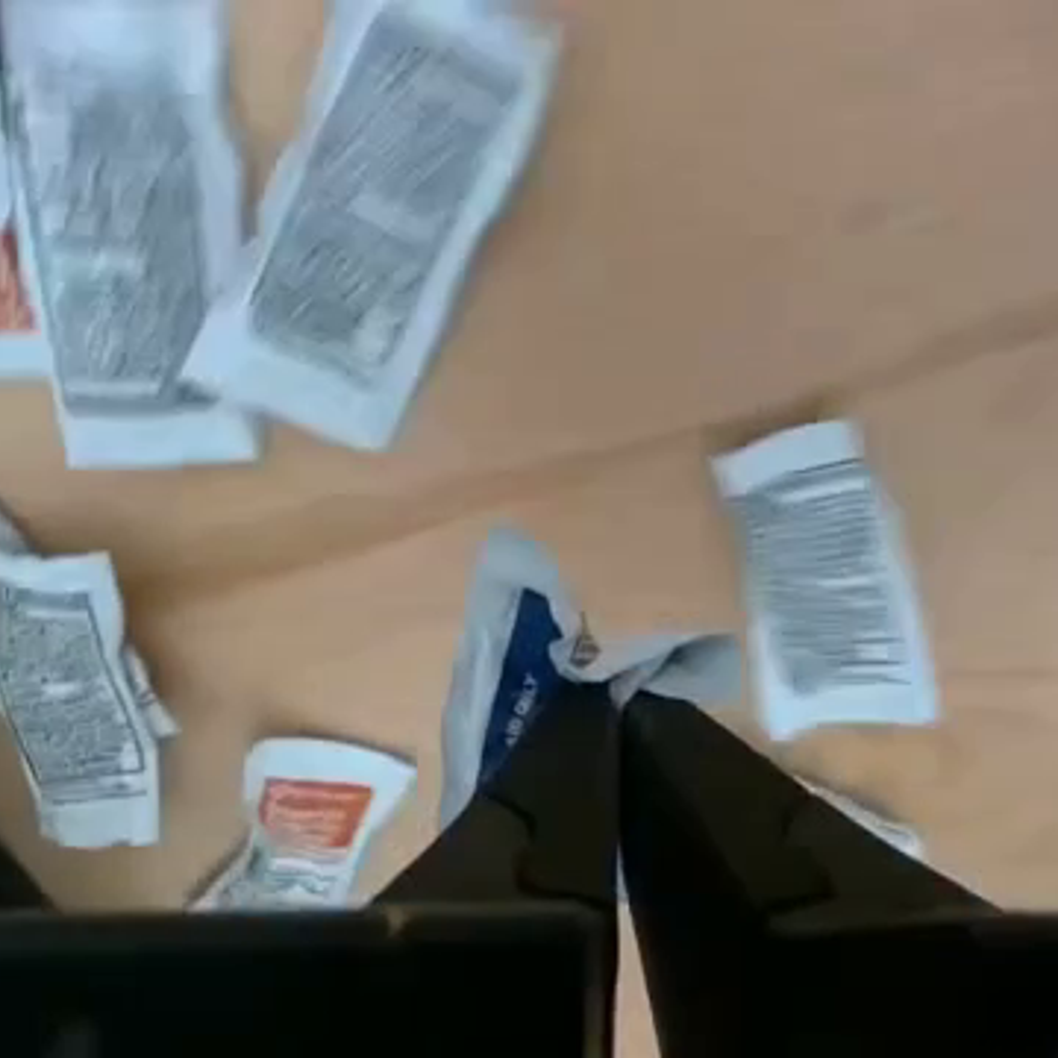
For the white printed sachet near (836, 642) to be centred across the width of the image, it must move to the left.
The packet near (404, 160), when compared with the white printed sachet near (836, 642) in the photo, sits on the left.
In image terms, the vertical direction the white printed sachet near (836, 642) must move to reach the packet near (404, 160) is up.
